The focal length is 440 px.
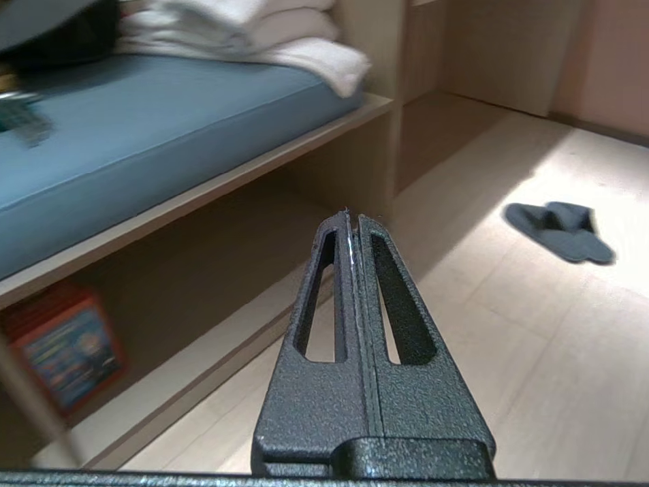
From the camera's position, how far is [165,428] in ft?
2.531

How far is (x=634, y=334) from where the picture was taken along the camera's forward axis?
0.984 m

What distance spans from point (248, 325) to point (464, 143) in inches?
47.06

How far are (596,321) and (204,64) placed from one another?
1.006m

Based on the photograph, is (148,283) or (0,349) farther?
(148,283)

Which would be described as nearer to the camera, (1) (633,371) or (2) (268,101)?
(2) (268,101)

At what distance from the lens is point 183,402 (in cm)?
79.2

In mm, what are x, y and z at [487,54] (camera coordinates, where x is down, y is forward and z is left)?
(-815, 1903, -699)

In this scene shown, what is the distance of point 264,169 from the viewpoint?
2.326ft

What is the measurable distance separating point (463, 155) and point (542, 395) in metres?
0.993

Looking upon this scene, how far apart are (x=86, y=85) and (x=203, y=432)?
2.072 ft

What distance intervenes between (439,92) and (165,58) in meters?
1.557

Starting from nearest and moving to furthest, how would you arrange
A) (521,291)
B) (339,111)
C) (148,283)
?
(339,111) → (148,283) → (521,291)

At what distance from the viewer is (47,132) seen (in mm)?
564

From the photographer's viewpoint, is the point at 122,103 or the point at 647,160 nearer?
the point at 122,103

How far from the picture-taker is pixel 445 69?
6.722ft

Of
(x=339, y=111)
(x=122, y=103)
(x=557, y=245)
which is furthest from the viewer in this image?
(x=557, y=245)

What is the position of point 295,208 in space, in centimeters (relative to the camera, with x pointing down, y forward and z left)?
(-9.7, 121.4, 8.1)

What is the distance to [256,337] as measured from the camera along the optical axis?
89.4 cm

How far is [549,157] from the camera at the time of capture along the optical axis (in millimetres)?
1621

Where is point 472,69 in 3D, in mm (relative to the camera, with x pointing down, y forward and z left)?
(-776, 1975, -659)

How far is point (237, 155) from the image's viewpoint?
26.99 inches

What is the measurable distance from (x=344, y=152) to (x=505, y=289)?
1.719ft
